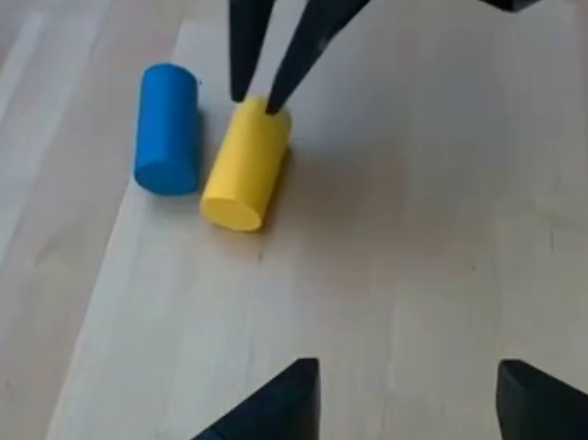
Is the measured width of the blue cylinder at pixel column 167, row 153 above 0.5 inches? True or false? True
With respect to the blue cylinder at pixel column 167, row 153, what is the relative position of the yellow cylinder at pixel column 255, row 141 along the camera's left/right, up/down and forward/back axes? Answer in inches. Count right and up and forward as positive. [1.6, 0.2, 0.1]
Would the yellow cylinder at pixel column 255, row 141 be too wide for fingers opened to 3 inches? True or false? False
